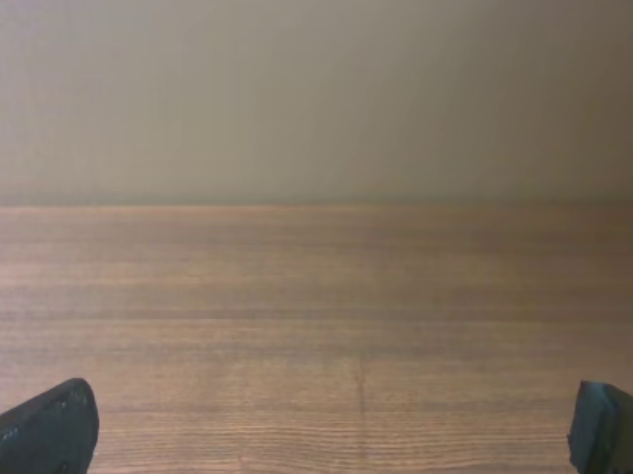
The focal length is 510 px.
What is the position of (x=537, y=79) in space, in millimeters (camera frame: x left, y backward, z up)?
(-265, -582, 188)

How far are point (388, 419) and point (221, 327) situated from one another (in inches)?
6.17

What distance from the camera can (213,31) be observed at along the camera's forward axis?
54.7 centimetres

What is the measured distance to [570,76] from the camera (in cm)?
58.0

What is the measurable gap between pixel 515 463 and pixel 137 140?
1.688ft

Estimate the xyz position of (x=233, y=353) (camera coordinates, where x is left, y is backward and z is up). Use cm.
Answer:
(6.2, -38.4, -8.8)

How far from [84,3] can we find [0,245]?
26.7 centimetres

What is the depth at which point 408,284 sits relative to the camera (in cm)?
46.8

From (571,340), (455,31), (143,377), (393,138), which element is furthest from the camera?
(393,138)

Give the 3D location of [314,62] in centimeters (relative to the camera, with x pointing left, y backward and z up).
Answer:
(0.2, -56.7, 19.9)

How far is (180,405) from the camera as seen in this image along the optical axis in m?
0.340

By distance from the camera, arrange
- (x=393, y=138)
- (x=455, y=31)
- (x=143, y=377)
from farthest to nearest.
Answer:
(x=393, y=138)
(x=455, y=31)
(x=143, y=377)

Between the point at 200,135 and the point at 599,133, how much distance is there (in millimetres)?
496

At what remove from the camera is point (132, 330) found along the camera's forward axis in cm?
41.0

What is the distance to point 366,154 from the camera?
2.033 ft

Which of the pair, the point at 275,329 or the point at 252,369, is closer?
the point at 252,369

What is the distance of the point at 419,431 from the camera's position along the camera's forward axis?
0.319 meters

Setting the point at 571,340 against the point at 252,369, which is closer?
the point at 252,369

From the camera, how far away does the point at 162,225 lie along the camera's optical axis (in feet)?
1.895

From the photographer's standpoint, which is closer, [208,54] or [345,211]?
[208,54]

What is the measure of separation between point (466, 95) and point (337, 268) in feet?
0.895

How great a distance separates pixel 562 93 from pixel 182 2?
452 mm

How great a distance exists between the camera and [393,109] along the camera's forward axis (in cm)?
59.4
